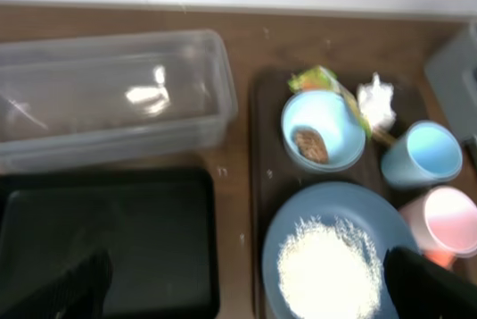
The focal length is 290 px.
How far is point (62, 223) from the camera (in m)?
0.36
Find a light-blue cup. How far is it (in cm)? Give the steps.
Position in the image: (417, 167)
Endpoints: (415, 124), (425, 184)
Span in pixels = sqrt((425 - 415)^2 + (184 - 124)^2) = 61 px
True span: about 8.1 cm
Depth = focal length * true span / span in pixels = 290 * 8.1 / 61 = 38.5 cm
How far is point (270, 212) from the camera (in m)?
0.40
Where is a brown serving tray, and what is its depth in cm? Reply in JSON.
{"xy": [280, 179], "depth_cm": 42.1}
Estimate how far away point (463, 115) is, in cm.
47.2
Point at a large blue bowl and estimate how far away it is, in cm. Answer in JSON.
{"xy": [332, 201], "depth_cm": 41.1}
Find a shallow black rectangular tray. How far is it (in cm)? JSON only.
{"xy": [48, 216], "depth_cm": 36.3}
